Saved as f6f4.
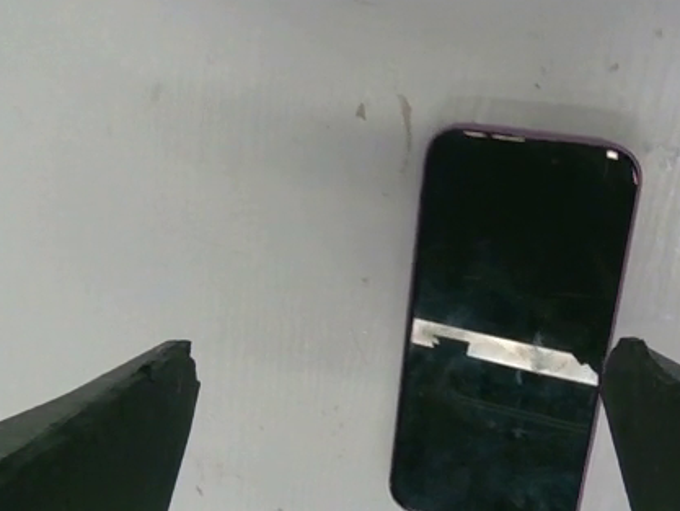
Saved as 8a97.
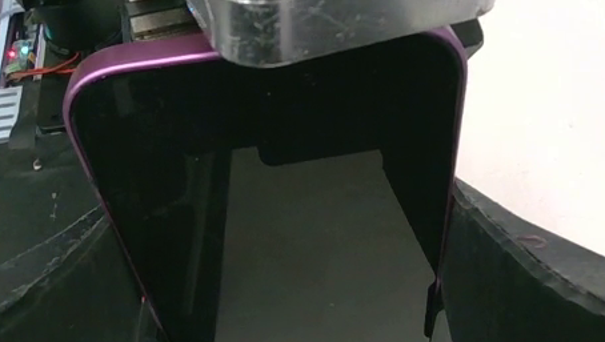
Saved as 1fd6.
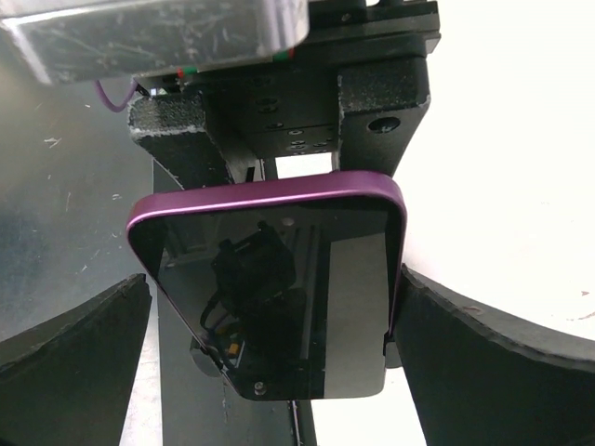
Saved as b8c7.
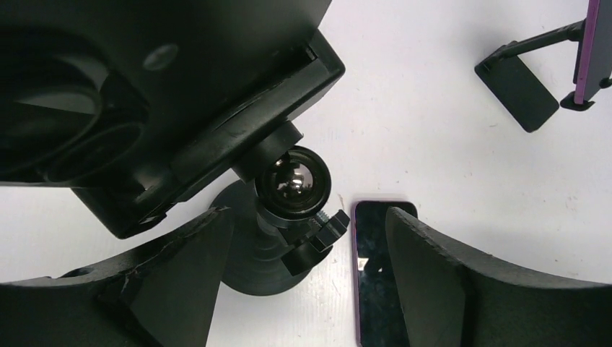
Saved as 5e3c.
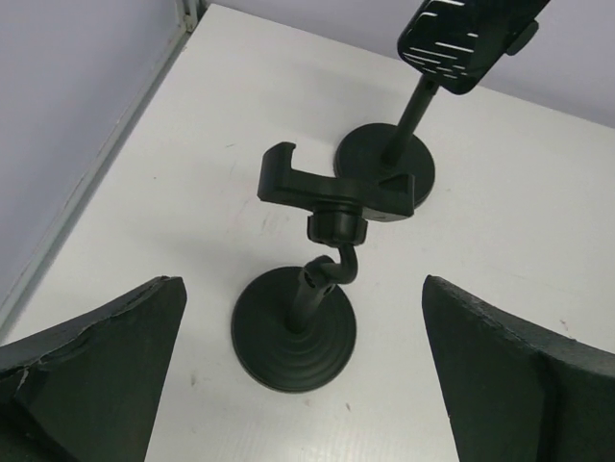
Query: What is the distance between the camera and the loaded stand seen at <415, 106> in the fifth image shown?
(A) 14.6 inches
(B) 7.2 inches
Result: A
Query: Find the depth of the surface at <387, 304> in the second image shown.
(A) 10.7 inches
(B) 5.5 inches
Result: B
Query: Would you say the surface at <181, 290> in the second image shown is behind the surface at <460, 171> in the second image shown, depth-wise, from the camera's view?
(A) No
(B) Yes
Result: A
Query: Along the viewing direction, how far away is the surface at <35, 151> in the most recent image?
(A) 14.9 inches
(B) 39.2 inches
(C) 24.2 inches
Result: A
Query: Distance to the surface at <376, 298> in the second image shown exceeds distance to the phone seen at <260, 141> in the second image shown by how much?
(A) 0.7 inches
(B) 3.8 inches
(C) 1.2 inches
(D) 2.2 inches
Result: C
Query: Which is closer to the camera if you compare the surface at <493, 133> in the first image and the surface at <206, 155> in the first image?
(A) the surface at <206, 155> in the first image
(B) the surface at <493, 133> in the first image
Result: B
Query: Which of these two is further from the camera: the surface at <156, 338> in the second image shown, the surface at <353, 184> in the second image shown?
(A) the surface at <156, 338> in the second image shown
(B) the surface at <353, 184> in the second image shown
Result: A
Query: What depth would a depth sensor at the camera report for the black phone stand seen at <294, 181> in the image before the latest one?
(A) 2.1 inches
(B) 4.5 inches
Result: B
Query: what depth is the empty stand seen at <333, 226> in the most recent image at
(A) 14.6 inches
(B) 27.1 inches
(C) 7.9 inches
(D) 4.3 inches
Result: C
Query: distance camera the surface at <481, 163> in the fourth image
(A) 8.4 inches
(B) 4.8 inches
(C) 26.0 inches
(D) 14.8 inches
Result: D
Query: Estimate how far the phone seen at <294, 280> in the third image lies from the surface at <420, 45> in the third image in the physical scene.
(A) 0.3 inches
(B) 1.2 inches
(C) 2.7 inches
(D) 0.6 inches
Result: C
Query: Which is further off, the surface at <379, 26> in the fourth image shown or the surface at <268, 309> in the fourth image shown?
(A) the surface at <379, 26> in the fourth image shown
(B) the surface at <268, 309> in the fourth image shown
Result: A
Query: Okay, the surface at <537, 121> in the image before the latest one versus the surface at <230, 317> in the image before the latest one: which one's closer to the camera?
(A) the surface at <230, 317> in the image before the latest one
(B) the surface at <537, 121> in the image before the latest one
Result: A
